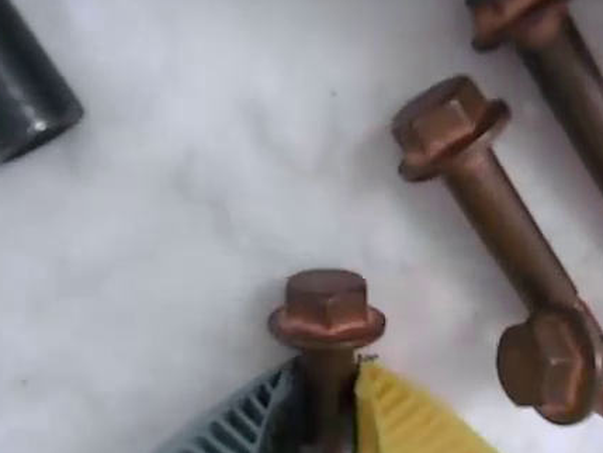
Find the depth of the white table @ 170,228.
11.5 centimetres.
How much distance lies between the spot at 418,428 and the white table @ 170,228, point to point?
5.5 centimetres.
What distance separates the spot at 250,367 from the camera?
12.0 centimetres.
Using depth, how far is the spot at 501,71 from the spot at 384,144?
2.4 centimetres.
How far back from the lens is the spot at 384,144?
11.5 centimetres.
